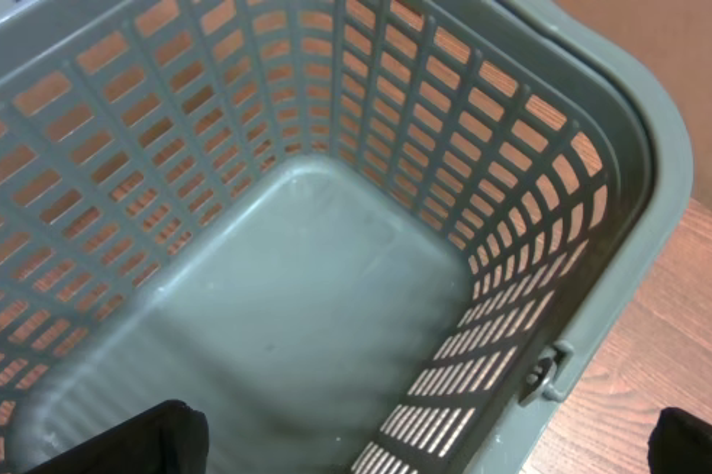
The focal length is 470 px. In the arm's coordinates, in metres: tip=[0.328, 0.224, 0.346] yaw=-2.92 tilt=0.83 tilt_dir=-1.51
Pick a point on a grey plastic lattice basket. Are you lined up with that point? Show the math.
Grey plastic lattice basket: at (321, 205)
Spot straight below the gripper: (352, 436)
Error right in the picture ≈ -0.044 m
Error up in the picture ≈ 0.216 m
Picture right, in the arm's axes = (cos(yaw), sin(yaw)) = (cos(-2.92), sin(-2.92)) = (-0.976, -0.220)
Picture up, in the arm's axes = (-sin(yaw), cos(yaw)) = (0.220, -0.976)
Move = error right × picture right + error up × picture up = -0.044 × (-0.976, -0.220) + 0.216 × (0.220, -0.976) = (0.090, -0.201) m
Target = tip + move = (0.328, 0.224) + (0.090, -0.201) = (0.418, 0.023) m
Distance to move = √(0.090² + (-0.201)²) = 0.220 m
Lined up (within 0.02 m)? 0.220 ≥ 0.02, so no
